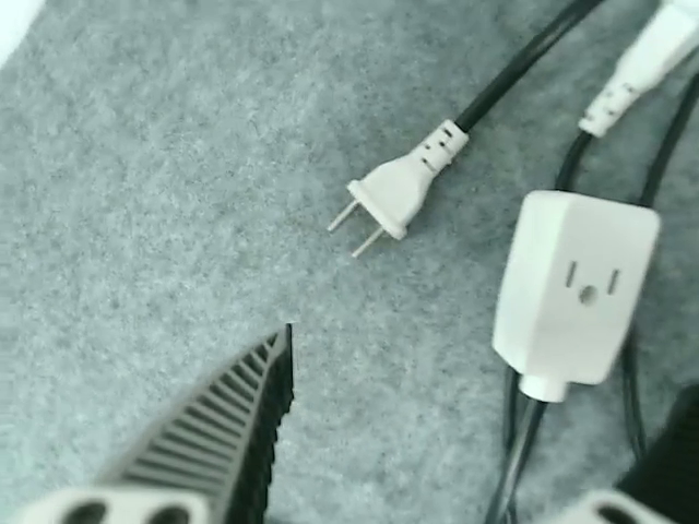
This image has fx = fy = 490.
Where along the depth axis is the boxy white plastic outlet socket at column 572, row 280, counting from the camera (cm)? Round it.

13 cm

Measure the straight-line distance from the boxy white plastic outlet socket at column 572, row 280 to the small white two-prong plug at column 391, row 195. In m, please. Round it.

0.06 m

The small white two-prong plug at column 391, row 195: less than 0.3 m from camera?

Yes

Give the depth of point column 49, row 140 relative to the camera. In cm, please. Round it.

22 cm

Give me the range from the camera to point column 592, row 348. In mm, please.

131 mm

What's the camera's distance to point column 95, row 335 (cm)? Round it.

22 cm

